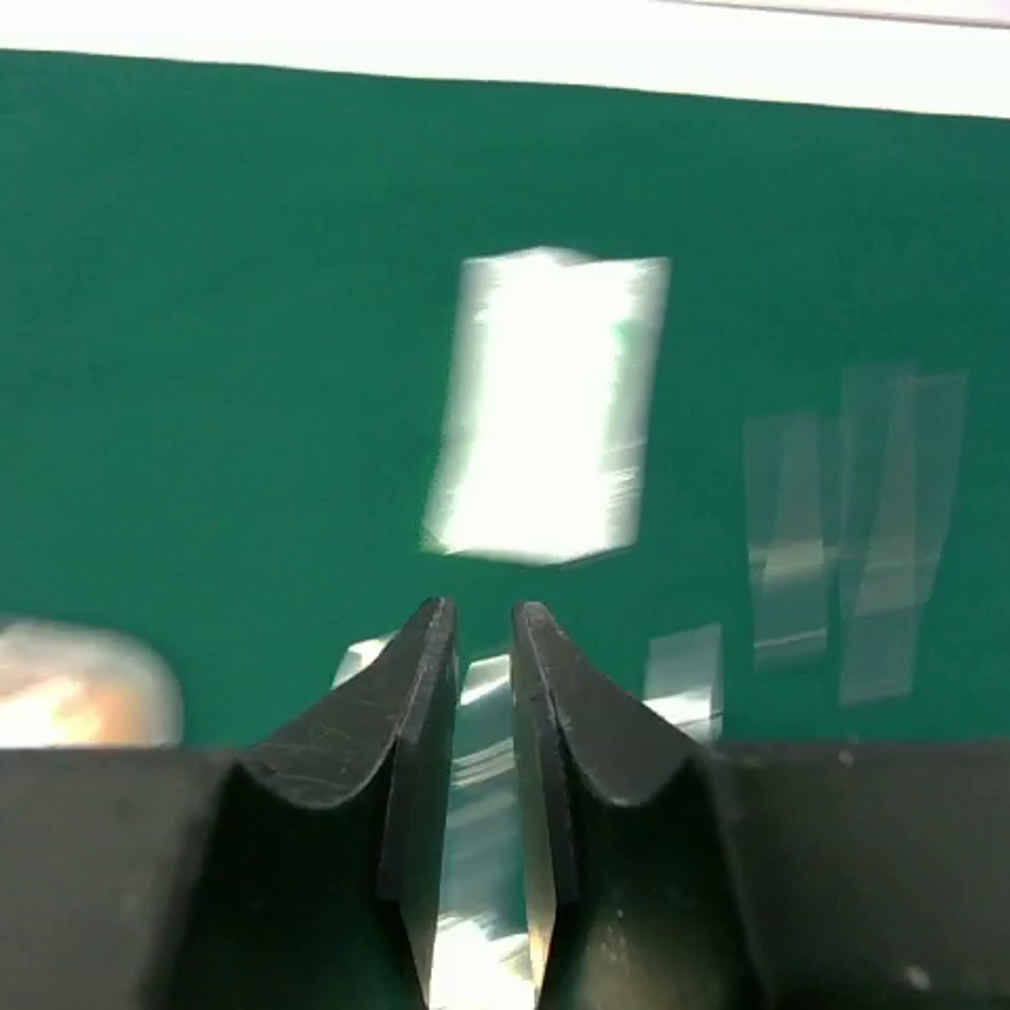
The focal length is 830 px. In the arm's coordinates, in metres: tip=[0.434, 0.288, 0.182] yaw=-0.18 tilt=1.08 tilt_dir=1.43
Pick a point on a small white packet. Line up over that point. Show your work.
Small white packet: at (541, 400)
Going straight down, the gripper lands at: (505, 645)
Gap right in the picture ~ 0.014 m
Gap up in the picture ~ 0.101 m
Picture right, in the arm's axes = (cos(yaw), sin(yaw)) = (cos(-0.18), sin(-0.18)) = (0.984, -0.179)
Picture up, in the arm's axes = (-sin(yaw), cos(yaw)) = (0.179, 0.984)
Move = gap right * picture right + gap up * picture up = 0.014 * (0.984, -0.179) + 0.101 * (0.179, 0.984) = (0.032, 0.097) m
New position = tip + move = (0.434, 0.288) + (0.032, 0.097) = (0.466, 0.385) m
Length of the move = sqrt(0.032**2 + 0.097**2) = 0.102 m
Lined up before the move (within 0.02 m)? 0.102 >= 0.02, so no
